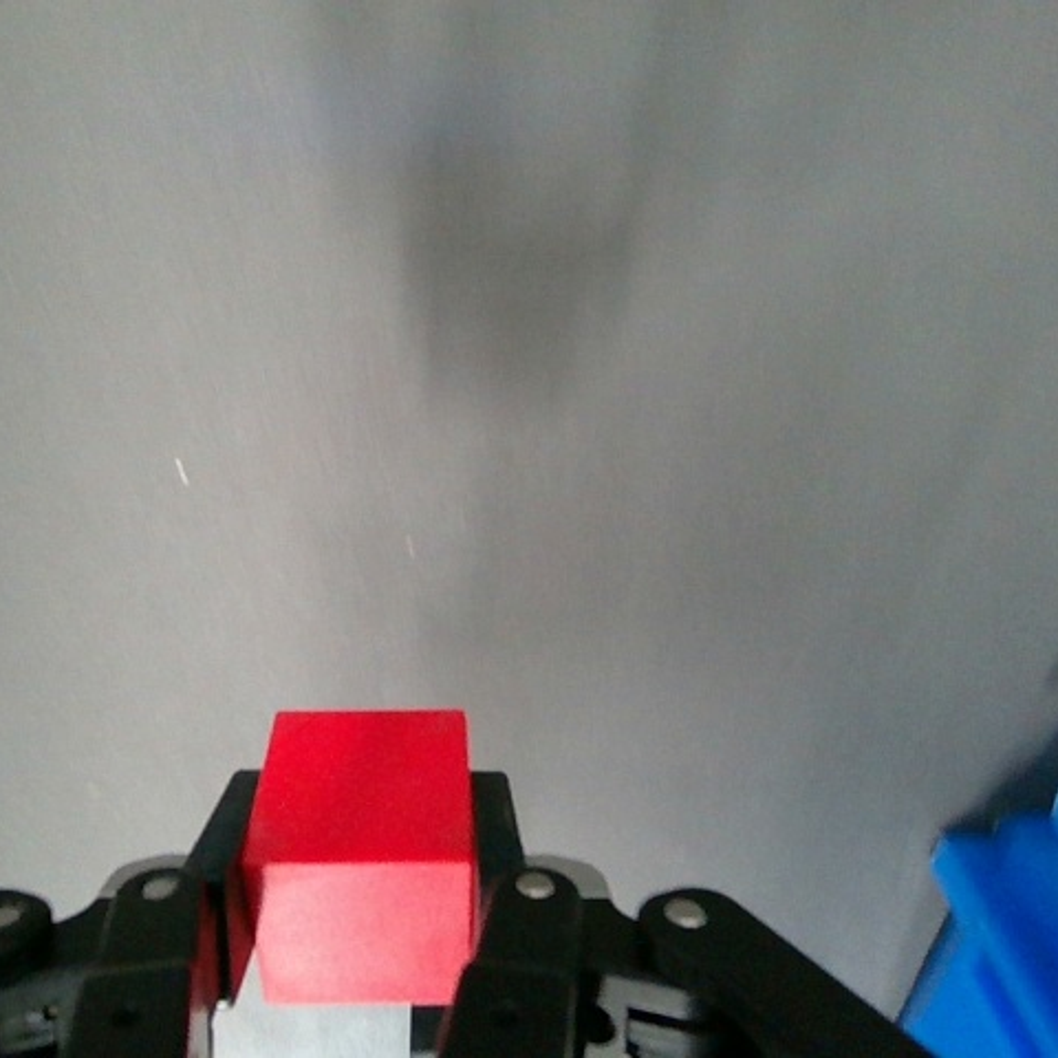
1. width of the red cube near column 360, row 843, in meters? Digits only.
0.035
